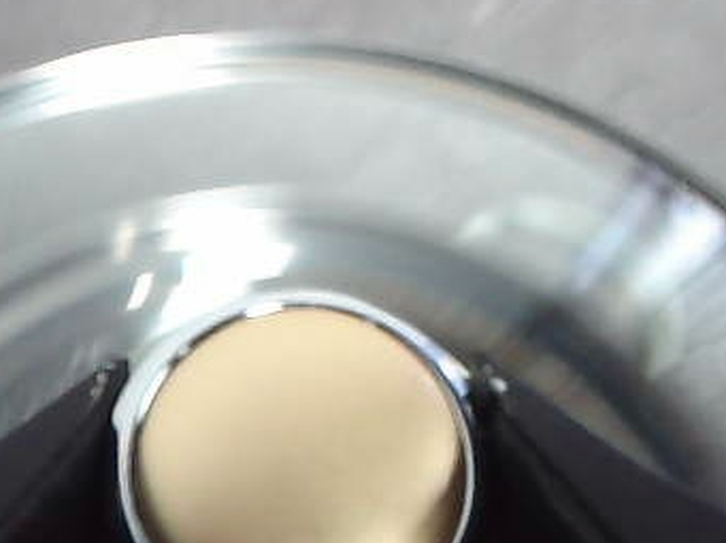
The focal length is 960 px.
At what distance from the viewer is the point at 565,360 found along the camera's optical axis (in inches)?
7.11

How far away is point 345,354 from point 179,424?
19mm

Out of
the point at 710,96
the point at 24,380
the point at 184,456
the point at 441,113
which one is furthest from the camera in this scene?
the point at 710,96

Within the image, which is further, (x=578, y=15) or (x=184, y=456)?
(x=578, y=15)

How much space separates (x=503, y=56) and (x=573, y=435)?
0.41 meters

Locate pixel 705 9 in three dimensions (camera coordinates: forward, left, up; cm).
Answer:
(52.9, -18.5, 14.2)

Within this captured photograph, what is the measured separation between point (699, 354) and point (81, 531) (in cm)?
11.7

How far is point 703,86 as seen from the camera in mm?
499

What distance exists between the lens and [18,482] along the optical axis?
94 millimetres

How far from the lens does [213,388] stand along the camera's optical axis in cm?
10.4

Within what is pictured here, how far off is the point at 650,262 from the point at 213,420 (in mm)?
106

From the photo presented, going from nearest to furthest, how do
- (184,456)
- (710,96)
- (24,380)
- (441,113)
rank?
(184,456) → (24,380) → (441,113) → (710,96)

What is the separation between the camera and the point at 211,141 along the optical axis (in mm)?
187

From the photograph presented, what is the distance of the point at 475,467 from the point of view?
0.11m

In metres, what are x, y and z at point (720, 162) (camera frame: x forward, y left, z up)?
(0.475, -0.171, 0.053)

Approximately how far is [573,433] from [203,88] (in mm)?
110

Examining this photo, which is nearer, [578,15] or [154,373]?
[154,373]

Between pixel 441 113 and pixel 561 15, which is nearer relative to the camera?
pixel 441 113

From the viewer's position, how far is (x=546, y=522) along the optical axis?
0.324ft

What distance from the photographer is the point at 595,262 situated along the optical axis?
18.3 centimetres

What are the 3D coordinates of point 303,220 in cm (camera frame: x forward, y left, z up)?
(18.7, 1.2, 1.0)

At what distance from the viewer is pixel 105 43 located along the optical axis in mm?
465
